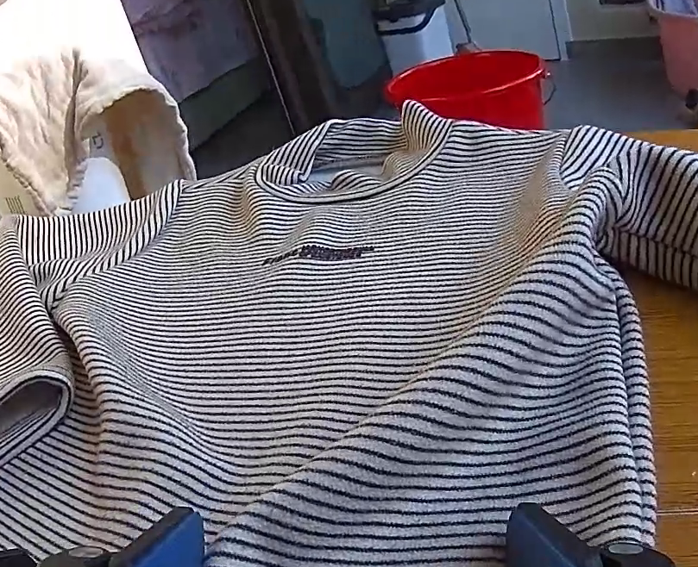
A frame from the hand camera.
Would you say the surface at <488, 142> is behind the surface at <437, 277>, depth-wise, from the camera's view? Yes
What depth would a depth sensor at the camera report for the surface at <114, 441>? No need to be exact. 208 mm
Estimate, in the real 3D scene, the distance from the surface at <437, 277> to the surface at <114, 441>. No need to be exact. 139 mm
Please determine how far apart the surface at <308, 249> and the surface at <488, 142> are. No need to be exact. 115 mm
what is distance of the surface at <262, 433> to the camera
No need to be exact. 208 mm
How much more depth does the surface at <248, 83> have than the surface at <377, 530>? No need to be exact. 2330 mm
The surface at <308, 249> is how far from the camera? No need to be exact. 306 mm
